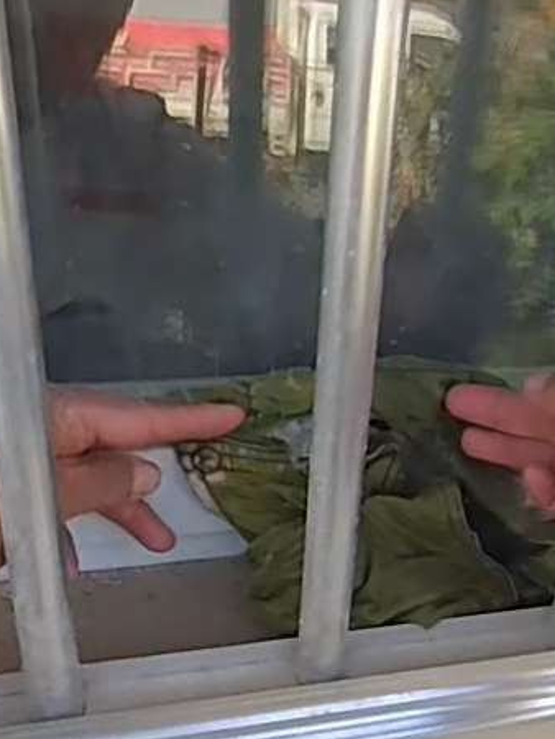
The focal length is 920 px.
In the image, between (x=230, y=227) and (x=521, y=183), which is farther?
(x=521, y=183)

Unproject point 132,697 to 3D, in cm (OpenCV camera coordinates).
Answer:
(-6.6, 14.9, 41.3)

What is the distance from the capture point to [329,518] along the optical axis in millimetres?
378

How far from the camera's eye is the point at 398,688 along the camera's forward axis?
423 mm

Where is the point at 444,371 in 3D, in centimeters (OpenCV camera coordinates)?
(8.3, 0.1, 46.0)

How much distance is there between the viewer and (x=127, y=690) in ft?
1.365

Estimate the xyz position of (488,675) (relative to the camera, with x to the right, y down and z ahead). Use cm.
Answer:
(10.2, 14.8, 42.6)

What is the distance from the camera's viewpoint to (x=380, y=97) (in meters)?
0.304

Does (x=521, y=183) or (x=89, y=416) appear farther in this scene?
(x=521, y=183)

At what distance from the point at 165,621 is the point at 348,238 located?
25.6 cm

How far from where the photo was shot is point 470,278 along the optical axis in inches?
22.35

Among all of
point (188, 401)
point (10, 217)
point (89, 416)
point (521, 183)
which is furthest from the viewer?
point (521, 183)

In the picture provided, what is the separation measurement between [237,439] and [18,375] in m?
0.155

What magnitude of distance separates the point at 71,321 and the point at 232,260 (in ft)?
0.262

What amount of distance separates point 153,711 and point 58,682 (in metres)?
0.045

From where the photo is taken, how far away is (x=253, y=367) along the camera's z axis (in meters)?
0.477

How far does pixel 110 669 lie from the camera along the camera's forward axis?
42.5cm

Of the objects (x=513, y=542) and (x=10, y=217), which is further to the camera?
(x=513, y=542)

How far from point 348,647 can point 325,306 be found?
0.615ft

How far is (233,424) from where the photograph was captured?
449mm

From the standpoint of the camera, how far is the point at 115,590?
49.9 centimetres

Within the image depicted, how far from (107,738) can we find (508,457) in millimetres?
231

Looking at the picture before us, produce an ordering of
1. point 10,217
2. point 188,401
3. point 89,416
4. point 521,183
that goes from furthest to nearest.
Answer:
point 521,183 > point 188,401 > point 89,416 > point 10,217
